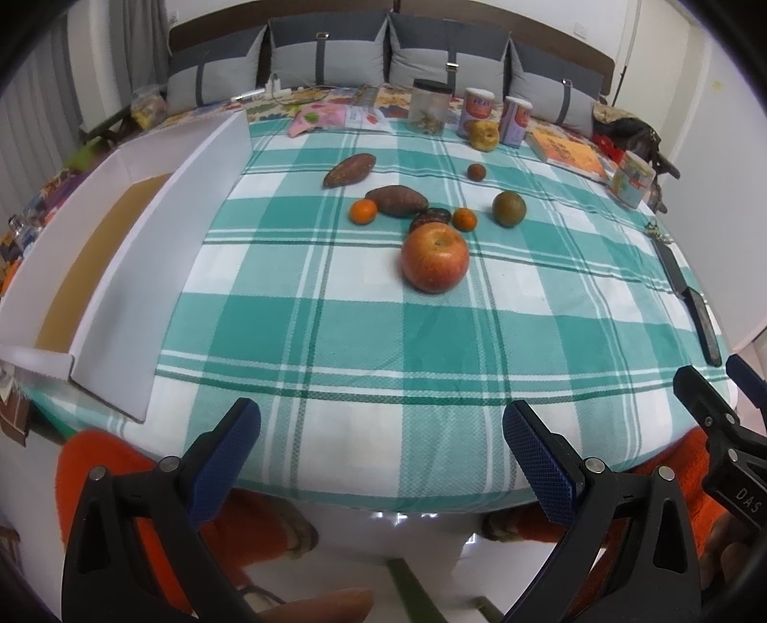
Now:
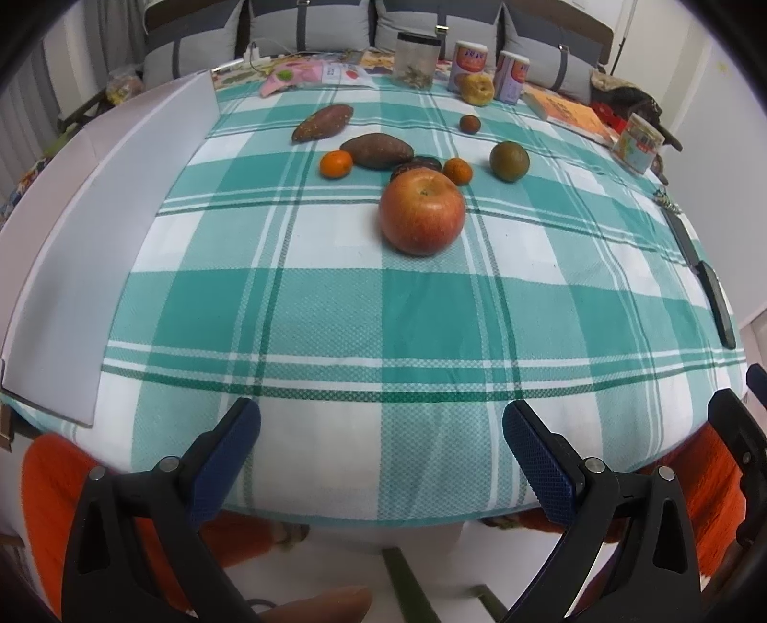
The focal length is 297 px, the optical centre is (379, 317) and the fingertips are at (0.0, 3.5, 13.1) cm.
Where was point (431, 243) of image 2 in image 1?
[442, 283]
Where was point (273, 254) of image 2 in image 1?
[314, 287]
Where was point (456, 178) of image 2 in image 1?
[463, 225]
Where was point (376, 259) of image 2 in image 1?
[398, 294]
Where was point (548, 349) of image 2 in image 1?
[534, 366]
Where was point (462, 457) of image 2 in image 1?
[464, 447]
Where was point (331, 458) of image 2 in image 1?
[362, 446]
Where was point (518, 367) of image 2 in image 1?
[508, 380]
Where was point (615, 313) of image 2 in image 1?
[596, 337]
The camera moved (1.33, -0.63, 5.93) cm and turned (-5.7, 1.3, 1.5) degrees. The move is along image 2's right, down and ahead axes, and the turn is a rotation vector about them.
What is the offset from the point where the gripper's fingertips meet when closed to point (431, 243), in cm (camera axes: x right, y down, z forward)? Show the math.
Match in image 1: (442, 283)
Lens distortion: small
Corrected for the turn = (442, 283) rotated by (5.7, -1.3, -1.5) degrees = (435, 251)
Shift in y = 251 - 243 = 8 px, too small to triangulate
Depth ≈ 20.8 cm
Right of the camera = (x - centre x) * depth / focal length = (431 - 379) * 20.8 / 297 = 3.6 cm
Down from the camera = (y - centre y) * depth / focal length = (243 - 317) * 20.8 / 297 = -5.2 cm
Offset = (right, down, depth) - fingertips = (3.6, -5.2, 20.8) - (0.0, 3.5, 13.1) = (3.6, -8.7, 7.7) cm
Would closing now pinch that exact spot? no
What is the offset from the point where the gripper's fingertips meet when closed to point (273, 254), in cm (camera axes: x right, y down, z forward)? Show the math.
Match in image 1: (314, 287)
Lens distortion: too large to triangulate
Depth ≈ 22.7 cm
Right of the camera ≈ -8.7 cm
Down from the camera ≈ -5.1 cm
Offset = (right, down, depth) - fingertips = (-8.7, -5.1, 22.7) - (0.0, 3.5, 13.1) = (-8.7, -8.6, 9.6) cm
Would closing now pinch that exact spot? no
